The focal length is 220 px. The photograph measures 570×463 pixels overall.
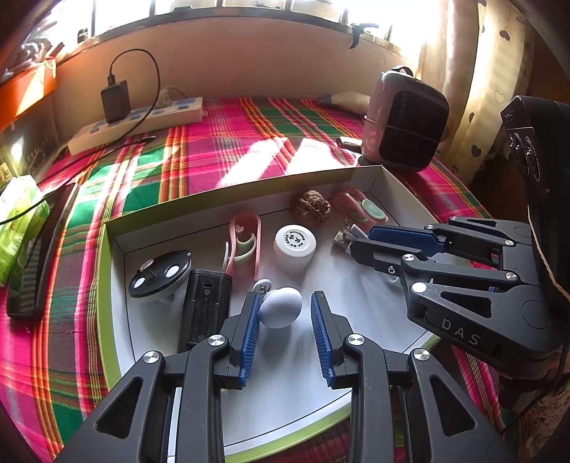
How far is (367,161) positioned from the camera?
0.866 feet

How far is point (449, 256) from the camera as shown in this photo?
0.146m

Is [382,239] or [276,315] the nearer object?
[276,315]

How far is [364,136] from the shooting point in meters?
0.246

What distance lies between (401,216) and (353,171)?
0.207 ft

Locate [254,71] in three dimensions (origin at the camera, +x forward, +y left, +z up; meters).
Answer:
(0.357, 0.063, 0.360)

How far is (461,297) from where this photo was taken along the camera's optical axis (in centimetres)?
7.2

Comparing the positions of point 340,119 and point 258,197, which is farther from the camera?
point 340,119

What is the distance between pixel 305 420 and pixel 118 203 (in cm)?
22.9

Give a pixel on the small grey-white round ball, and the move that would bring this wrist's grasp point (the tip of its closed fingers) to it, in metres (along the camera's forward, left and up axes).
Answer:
(281, 307), offset (-0.023, 0.002, 0.002)

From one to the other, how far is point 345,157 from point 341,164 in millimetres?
21

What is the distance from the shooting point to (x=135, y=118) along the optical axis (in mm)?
244

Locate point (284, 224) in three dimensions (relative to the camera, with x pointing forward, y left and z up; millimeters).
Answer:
(172, 0, 14)

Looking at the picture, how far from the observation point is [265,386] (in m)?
0.100

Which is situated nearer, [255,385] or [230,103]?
[255,385]

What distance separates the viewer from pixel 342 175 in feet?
0.592

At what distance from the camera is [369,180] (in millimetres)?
201

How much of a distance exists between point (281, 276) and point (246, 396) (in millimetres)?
79
